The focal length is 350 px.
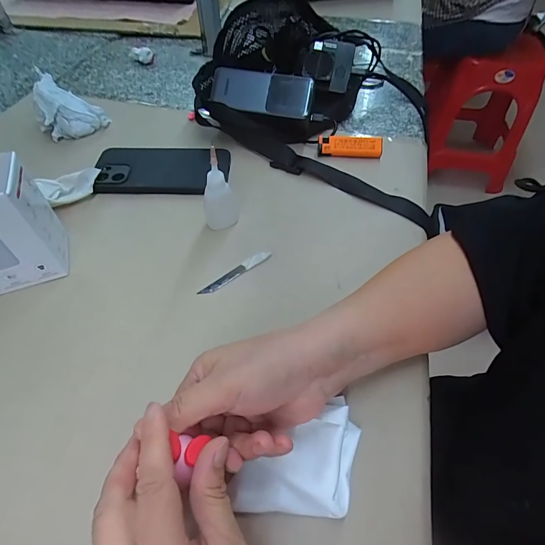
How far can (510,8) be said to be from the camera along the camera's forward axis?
113.1 centimetres

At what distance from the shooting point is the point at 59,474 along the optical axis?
245 millimetres

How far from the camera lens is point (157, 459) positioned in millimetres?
169

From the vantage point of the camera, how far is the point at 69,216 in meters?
0.392

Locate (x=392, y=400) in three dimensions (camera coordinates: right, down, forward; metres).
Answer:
(0.092, 0.098, 0.269)

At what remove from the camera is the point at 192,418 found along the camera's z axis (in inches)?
7.88

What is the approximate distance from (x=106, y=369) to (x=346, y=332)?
19.8cm

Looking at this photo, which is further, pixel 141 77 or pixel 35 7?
pixel 35 7

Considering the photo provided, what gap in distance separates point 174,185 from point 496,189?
1.531 meters

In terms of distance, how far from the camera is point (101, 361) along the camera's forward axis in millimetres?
292

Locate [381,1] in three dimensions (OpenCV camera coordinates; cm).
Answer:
(26.0, -64.5, 83.5)

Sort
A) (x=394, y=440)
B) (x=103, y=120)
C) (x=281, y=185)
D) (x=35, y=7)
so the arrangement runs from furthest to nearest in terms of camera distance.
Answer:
(x=35, y=7)
(x=103, y=120)
(x=281, y=185)
(x=394, y=440)

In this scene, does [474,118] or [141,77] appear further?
[474,118]

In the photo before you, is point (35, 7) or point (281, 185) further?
point (35, 7)

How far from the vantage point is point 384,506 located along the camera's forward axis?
0.233m

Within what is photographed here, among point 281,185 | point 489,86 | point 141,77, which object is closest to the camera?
point 281,185

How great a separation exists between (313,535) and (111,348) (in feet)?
0.680

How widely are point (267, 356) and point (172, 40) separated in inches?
30.39

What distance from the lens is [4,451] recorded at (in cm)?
25.4

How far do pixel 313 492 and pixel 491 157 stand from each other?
162.3cm

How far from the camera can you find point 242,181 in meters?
0.424

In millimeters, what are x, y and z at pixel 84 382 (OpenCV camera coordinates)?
(-151, 88, 282)

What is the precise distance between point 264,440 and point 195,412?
0.137ft
